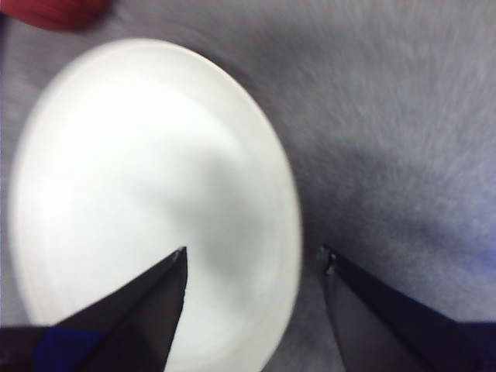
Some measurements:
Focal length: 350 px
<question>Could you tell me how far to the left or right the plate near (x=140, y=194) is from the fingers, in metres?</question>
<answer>Left: 0.068 m</answer>
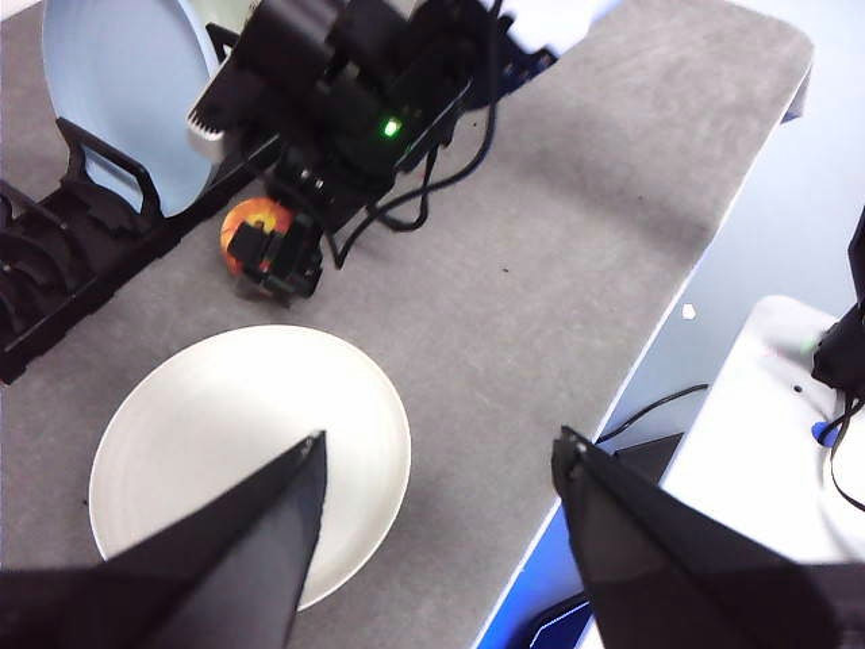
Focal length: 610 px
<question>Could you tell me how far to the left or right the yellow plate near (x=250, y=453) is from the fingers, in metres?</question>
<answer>Left: 0.132 m</answer>
